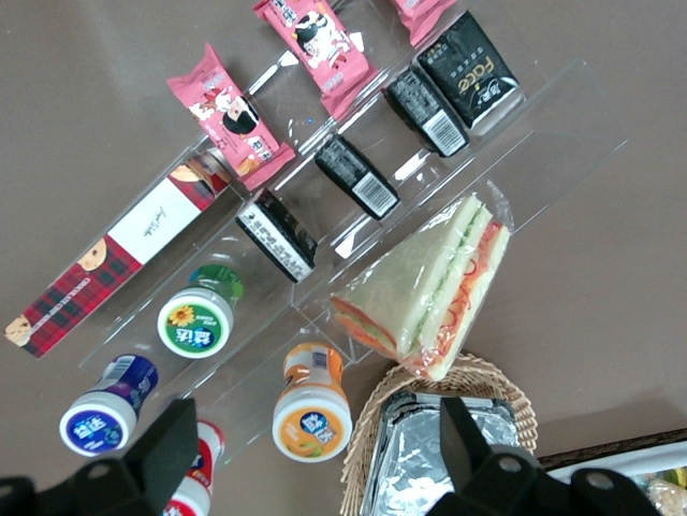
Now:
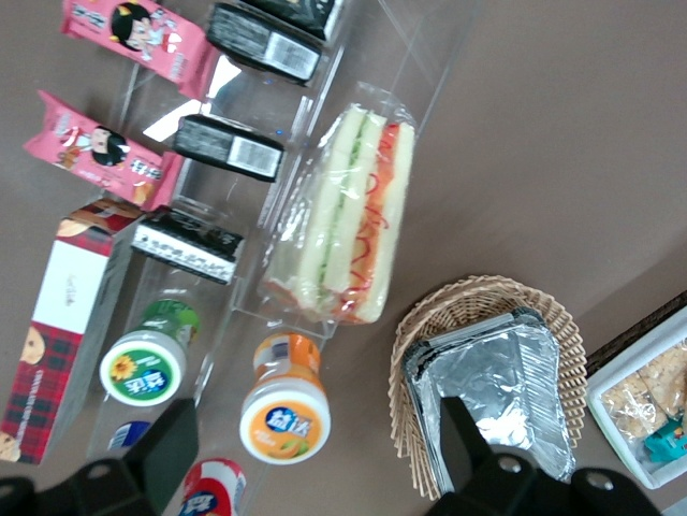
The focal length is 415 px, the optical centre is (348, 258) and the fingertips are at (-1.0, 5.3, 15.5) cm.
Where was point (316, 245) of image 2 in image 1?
[421, 304]
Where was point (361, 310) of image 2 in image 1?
[434, 369]
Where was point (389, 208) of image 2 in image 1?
[475, 293]
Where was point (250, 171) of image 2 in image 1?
[365, 204]
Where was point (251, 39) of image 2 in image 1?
[422, 106]
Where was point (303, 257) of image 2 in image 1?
[410, 311]
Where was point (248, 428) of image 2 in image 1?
[283, 419]
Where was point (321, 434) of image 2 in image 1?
[337, 447]
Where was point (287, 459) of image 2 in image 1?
[300, 456]
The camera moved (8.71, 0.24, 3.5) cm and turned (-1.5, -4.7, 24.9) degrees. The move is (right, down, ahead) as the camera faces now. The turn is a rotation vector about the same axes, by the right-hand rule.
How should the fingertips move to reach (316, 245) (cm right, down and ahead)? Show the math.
Same point in image 1: (421, 304)
Lens distortion: small
Corrected for the turn = (421, 304) rotated by (1.5, 4.7, -24.9) degrees = (466, 251)
Disparity in x = 466 - 316 = 150 px
Pixels from centre = 466 - 348 = 118 px
Depth = (focal length · move right - pixels from centre · move ahead) / disparity = (415 · 8.71 - 118 · 3.5) / 150 = (3614.65 - 413) / 150 = 3201.65 / 150 = 21.3 cm
Right of the camera = (x - centre x) · depth / focal length = (316 - 348) · 21.3 / 415 = -1.6 cm
Down from the camera = (y - centre y) · depth / focal length = (245 - 258) · 21.3 / 415 = -0.7 cm
From the fingertips = (right, down, depth) - fingertips = (-1.6, -0.7, 21.3) - (-1.0, 5.3, 15.5) = (-0.6, -6.0, 5.8) cm
Between the fingers? no
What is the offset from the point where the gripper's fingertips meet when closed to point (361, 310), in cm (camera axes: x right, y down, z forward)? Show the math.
Same point in image 1: (434, 369)
Lens distortion: small
Corrected for the turn = (434, 369) rotated by (1.5, 4.7, -24.9) degrees = (506, 306)
Disparity in x = 506 - 361 = 145 px
Pixels from centre = 506 - 348 = 158 px
Depth = (focal length · move right - pixels from centre · move ahead) / disparity = (415 · 8.71 - 158 · 3.5) / 145 = (3614.65 - 553) / 145 = 3061.65 / 145 = 21.1 cm
Right of the camera = (x - centre x) · depth / focal length = (361 - 348) · 21.1 / 415 = 0.7 cm
Down from the camera = (y - centre y) · depth / focal length = (310 - 258) · 21.1 / 415 = 2.6 cm
From the fingertips = (right, down, depth) - fingertips = (0.7, 2.6, 21.1) - (-1.0, 5.3, 15.5) = (1.7, -2.7, 5.6) cm
Between the fingers? no
